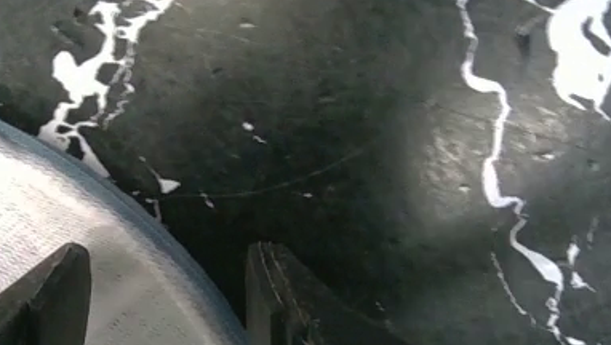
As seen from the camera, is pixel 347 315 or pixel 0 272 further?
pixel 0 272

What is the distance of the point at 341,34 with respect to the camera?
0.452ft

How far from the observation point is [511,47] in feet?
0.45

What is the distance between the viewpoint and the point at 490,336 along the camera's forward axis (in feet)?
0.51

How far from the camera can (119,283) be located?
149 millimetres

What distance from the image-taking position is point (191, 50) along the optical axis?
140mm

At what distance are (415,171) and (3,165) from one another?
0.09 metres

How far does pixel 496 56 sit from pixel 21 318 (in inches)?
3.83

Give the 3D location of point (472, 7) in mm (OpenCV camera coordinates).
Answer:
(30, -31, 135)

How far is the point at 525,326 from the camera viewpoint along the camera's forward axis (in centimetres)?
15.3

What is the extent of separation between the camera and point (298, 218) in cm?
14.9

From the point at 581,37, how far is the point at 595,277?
0.05 meters

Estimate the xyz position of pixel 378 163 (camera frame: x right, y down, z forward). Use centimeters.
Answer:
(1.4, -0.2, 14.5)

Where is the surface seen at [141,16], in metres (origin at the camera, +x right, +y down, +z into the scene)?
(-0.034, -0.032, 0.139)

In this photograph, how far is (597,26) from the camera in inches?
5.31

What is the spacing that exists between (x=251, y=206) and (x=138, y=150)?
2.7 cm

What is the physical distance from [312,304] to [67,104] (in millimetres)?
74

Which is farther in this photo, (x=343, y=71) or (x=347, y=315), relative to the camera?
(x=343, y=71)

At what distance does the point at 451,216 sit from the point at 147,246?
0.209 feet

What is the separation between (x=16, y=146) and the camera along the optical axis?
14.2 centimetres

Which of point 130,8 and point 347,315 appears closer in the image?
point 347,315
